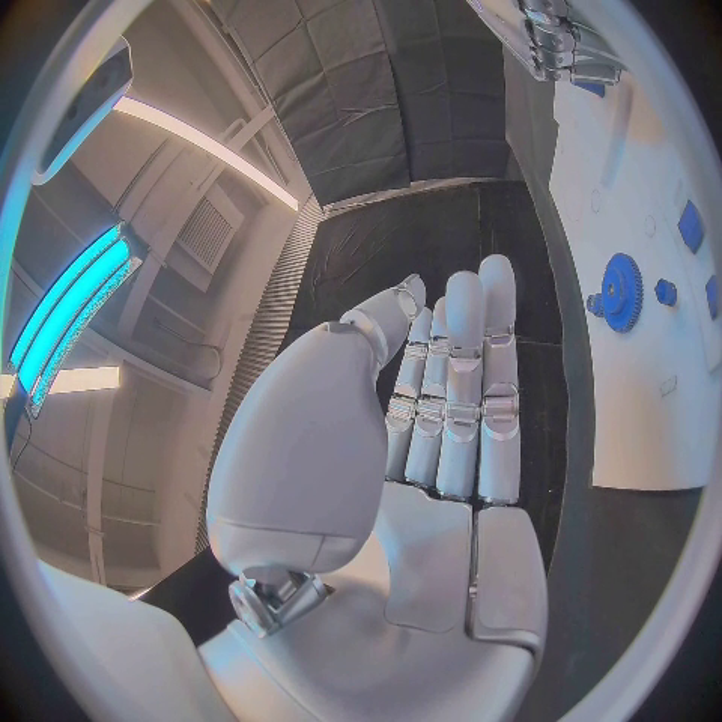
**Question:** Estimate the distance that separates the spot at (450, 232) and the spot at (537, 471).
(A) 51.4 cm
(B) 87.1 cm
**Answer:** (B)

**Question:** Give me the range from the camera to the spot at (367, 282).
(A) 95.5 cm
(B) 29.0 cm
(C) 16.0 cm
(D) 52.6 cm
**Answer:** (A)

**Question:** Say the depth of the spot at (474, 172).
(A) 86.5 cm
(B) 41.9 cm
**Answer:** (A)

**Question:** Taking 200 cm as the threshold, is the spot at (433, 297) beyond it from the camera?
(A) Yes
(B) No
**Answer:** (B)

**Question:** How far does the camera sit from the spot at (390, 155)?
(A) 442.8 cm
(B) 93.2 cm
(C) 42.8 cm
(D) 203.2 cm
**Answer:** (B)

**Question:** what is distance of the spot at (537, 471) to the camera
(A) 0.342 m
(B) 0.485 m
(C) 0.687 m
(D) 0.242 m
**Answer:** (B)

